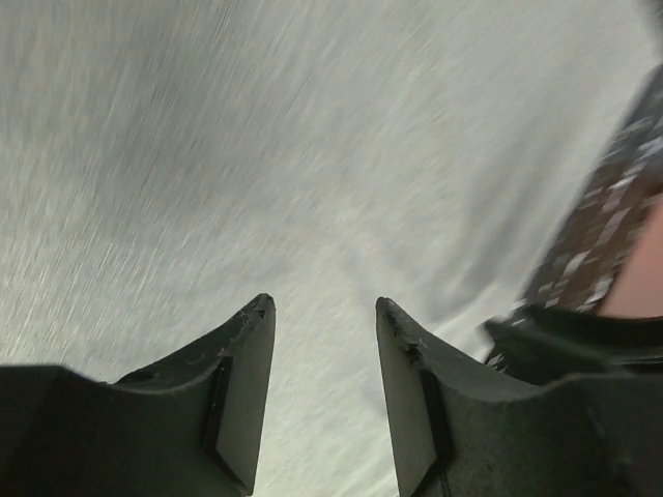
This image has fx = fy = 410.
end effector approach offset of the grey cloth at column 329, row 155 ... 83 mm
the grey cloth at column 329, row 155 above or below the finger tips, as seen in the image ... above
